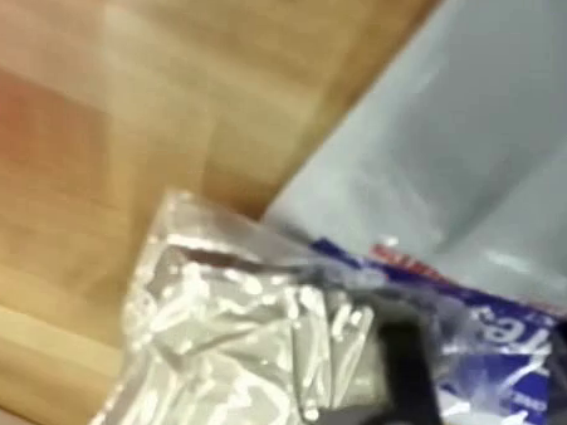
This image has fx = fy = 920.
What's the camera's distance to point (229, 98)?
13.5 centimetres from the camera.
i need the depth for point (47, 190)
Close to 17.4 centimetres.
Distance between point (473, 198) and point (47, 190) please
Looks like 8.2 centimetres.
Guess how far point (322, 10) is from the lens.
Close to 11.5 centimetres.
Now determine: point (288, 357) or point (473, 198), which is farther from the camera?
That's point (288, 357).
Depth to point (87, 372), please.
Close to 25.9 centimetres.
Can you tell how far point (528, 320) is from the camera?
Somewhere near 16.2 centimetres.
